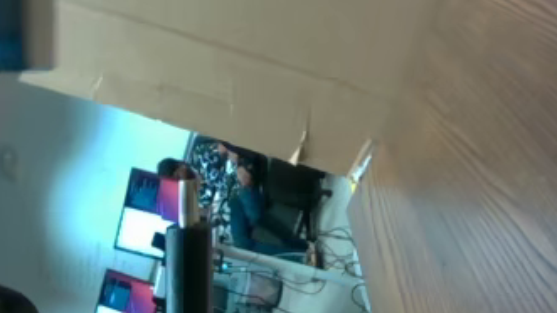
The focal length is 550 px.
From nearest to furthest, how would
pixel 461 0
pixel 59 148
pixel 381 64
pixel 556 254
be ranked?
pixel 556 254
pixel 461 0
pixel 381 64
pixel 59 148

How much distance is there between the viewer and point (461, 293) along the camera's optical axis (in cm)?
54.5

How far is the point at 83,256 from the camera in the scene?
14.785ft

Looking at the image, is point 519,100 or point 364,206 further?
point 364,206

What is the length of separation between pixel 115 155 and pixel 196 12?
373.6cm

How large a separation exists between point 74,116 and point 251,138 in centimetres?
361.0

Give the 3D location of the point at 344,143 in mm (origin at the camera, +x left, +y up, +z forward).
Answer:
(-115, 23, 1024)

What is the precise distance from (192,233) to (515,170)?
1.601ft

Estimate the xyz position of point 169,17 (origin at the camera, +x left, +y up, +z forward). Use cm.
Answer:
(18.0, 22.7, 88.0)

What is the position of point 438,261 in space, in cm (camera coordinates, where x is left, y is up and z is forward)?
(-16.7, -11.2, 60.8)

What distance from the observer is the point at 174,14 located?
2.877ft

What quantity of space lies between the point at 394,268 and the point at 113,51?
0.567 meters

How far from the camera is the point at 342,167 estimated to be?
1.048 meters

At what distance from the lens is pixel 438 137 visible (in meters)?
0.697

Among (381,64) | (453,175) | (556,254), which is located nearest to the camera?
(556,254)

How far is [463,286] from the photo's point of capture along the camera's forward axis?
1.789 ft

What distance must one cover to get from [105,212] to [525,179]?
433.3 centimetres

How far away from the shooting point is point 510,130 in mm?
547

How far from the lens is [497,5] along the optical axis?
0.647m

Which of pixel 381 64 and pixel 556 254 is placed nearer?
pixel 556 254

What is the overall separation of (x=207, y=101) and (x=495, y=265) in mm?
595

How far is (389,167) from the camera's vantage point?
0.827 meters

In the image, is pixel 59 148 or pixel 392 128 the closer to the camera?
pixel 392 128
